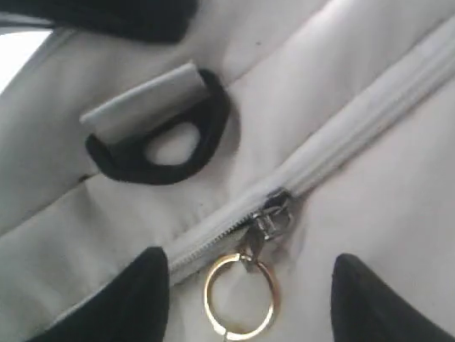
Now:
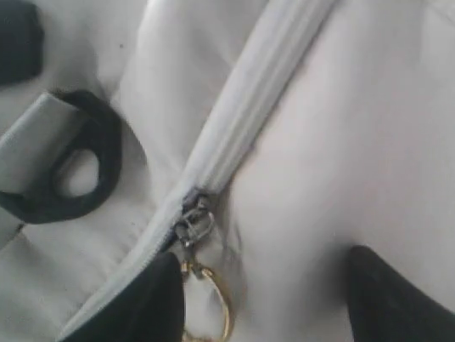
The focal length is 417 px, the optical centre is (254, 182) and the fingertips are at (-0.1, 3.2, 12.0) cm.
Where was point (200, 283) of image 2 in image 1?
[248, 275]
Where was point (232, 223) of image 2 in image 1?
[299, 228]
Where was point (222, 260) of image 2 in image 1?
[276, 258]
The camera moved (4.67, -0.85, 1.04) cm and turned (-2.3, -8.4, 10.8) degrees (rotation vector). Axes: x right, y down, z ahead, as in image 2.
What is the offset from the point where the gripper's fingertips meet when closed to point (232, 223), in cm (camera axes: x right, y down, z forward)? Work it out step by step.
Same point in image 1: (299, 228)
Lens distortion: small
Without the rotation = (299, 228) rotated by (2.3, 8.4, -10.8) degrees = (368, 197)
Shift in x = 368 − 232 = 136 px
Pixels from centre = 368 − 254 = 114 px
Depth = (focal length × move right − pixels from centre × move ahead) / shift = (417 × 4.67 − 114 × 1.04) / 136 = (1947.39 − 118.56) / 136 = 1828.83 / 136 = 13.4 cm
Right of the camera = (x − centre x) × depth / focal length = (232 − 254) × 13.4 / 417 = -0.7 cm
Down from the camera = (y − centre y) × depth / focal length = (223 − 182) × 13.4 / 417 = 1.3 cm
Offset = (right, down, depth) − fingertips = (-0.7, 1.3, 13.4) − (-0.1, 3.2, 12.0) = (-0.6, -1.9, 1.4) cm
Between the fingers? no
